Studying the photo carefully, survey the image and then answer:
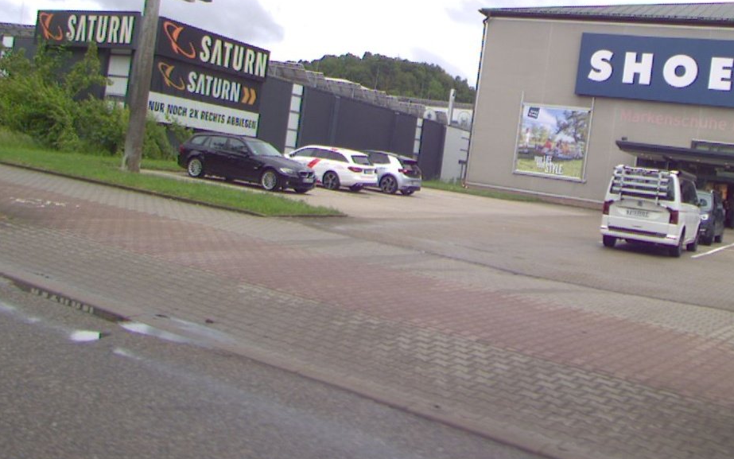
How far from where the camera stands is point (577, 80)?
136ft

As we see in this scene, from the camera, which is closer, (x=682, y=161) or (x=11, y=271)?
(x=11, y=271)

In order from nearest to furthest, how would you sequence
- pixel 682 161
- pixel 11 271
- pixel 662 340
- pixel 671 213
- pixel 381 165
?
pixel 662 340 < pixel 11 271 < pixel 671 213 < pixel 381 165 < pixel 682 161

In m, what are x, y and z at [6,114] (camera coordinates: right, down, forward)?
(-12.36, -3.95, 29.40)

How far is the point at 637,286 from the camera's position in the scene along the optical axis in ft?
38.8

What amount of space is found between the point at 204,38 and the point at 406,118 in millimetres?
21274

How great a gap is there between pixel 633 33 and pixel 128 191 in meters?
30.5

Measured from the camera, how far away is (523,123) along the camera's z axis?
43271 mm

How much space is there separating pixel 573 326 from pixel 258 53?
1429 inches

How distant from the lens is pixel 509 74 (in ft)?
144

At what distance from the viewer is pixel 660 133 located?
39234 millimetres

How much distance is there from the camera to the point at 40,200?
572 inches

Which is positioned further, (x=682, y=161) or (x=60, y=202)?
(x=682, y=161)

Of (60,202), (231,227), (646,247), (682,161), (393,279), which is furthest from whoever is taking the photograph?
(682,161)

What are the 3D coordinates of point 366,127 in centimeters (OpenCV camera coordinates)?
(5, -657, 5295)

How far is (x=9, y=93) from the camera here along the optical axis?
103ft

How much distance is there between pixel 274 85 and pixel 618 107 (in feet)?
62.7

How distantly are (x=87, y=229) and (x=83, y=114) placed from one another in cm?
2019

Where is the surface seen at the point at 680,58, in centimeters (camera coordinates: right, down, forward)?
(1618, -848, 3831)

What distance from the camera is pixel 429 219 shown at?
20.7 m

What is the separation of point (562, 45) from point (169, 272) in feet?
121

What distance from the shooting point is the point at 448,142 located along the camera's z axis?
63.4m

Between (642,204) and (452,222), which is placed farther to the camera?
(452,222)
